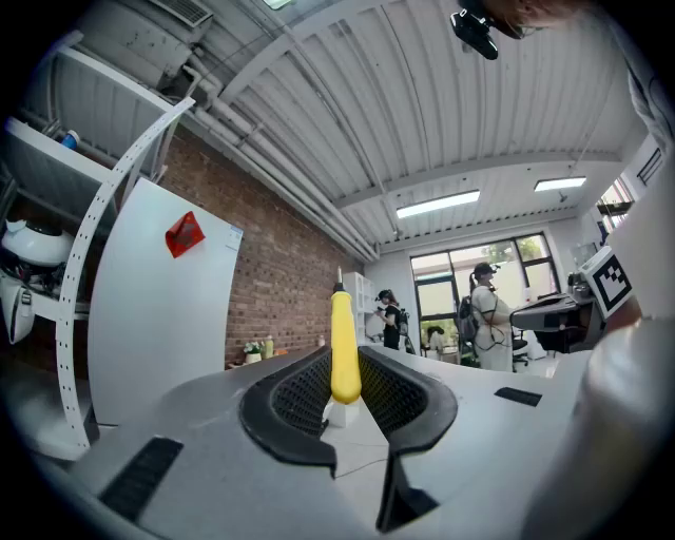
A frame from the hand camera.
Depth to the point at column 437, row 270, please.
3.40 metres

Find the distance between the point at column 234, row 277 and the camera.
1.17 metres

Compute the depth of the yellow handle near column 345, row 347 in camera coordinates.
0.10 metres

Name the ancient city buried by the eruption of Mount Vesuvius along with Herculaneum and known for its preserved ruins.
Pompeii

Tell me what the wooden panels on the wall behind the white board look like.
The wall is brick, not wooden panels.

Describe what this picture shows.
A fisheye view shows a black gripper holding a yellow-handled screwdriver in a bright room with a brick wall, white shelving, large windows and people wearing headsets and backpacks in the background.

Guess how far the point at column 289, row 286 is from the lens.
1.71 metres

